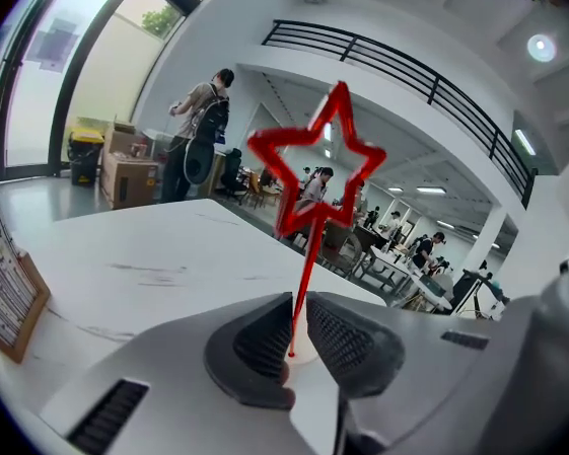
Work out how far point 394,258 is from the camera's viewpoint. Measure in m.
The camera is 2.113 m from point 394,258.
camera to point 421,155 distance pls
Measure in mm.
2320 mm.
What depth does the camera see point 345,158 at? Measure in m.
Estimated at 4.278 m.
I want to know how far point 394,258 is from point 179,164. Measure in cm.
Somewhere around 313.7 cm.
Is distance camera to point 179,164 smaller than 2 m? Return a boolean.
True
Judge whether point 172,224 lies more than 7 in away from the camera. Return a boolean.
True
